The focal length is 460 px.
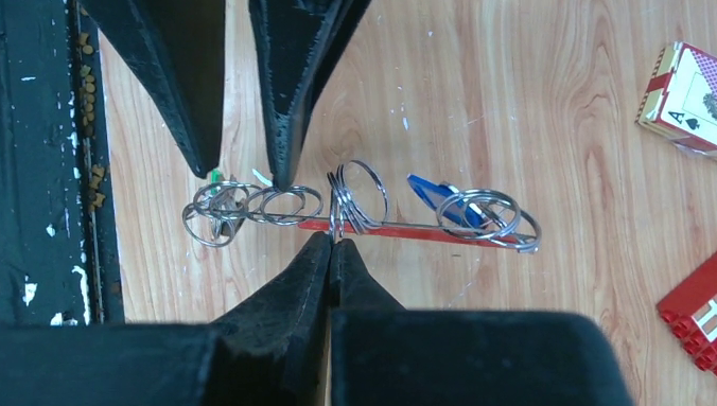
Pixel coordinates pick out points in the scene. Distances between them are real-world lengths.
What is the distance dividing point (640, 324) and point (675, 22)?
0.244m

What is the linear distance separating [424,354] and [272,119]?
0.098m

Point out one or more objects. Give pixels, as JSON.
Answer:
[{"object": "blue-headed key", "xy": [435, 196]}]

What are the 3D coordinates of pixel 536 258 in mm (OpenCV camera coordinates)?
(136, 42, 352)

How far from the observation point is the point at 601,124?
35.7 cm

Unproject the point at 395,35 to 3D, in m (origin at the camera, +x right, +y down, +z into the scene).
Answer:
(0.027, -0.124, 0.334)

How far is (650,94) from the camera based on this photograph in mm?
352

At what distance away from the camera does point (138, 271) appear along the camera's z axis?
31.5cm

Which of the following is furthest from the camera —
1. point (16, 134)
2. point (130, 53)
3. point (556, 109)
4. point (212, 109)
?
point (556, 109)

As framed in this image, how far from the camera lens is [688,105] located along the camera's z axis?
34.3cm

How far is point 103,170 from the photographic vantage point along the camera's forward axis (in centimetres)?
31.8

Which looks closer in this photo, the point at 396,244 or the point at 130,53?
the point at 130,53

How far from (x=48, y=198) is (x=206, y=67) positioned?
245 millimetres

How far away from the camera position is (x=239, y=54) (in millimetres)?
320

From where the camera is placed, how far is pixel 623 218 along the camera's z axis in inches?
14.21

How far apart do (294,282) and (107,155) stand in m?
0.275

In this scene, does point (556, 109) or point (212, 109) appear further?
point (556, 109)

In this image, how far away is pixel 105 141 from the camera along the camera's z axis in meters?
0.315
